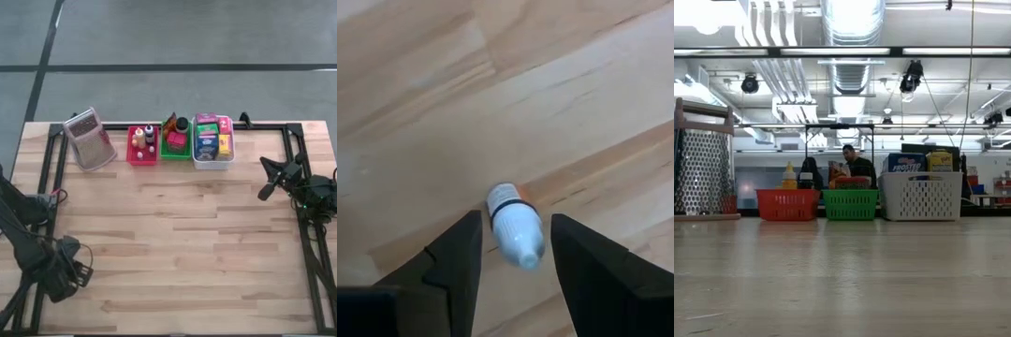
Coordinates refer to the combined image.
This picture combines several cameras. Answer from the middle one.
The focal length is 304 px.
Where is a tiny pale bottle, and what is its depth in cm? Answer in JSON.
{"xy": [515, 229], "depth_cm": 9.8}
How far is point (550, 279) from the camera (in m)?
0.150
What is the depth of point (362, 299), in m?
0.036
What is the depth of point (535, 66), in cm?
12.0
